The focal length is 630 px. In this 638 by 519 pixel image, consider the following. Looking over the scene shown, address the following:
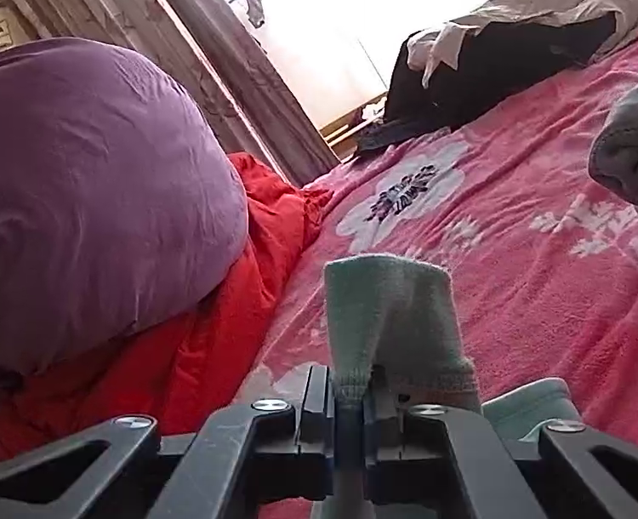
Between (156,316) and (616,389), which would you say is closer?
(616,389)

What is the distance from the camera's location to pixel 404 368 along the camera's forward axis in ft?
0.428

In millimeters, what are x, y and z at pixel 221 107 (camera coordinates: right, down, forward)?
(-325, -500, 2041)

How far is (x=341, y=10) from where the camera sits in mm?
3173

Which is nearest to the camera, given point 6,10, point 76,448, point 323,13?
point 76,448

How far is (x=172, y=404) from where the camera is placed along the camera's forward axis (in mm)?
613

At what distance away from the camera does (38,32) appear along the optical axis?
6.547ft

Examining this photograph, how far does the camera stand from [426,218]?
72.4 cm

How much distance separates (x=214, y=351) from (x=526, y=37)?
0.642m

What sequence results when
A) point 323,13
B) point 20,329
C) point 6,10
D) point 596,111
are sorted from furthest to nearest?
1. point 323,13
2. point 6,10
3. point 596,111
4. point 20,329

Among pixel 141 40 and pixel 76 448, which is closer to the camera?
pixel 76 448

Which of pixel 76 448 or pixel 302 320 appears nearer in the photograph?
pixel 76 448

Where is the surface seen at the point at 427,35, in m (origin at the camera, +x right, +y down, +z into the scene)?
(0.184, -0.383, 1.028)

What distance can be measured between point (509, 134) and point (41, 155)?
56.2 cm

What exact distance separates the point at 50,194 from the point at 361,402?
1.724 feet

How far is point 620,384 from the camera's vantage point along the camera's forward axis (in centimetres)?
34.5

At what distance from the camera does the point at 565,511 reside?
0.239 ft

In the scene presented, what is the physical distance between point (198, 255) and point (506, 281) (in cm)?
33.6

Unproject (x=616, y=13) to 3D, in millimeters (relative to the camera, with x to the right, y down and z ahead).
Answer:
(432, -357, 800)

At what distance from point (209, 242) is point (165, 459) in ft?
2.077

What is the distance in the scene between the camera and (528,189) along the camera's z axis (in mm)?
627

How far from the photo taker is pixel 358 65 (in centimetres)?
328.1

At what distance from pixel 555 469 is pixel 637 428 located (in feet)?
0.938
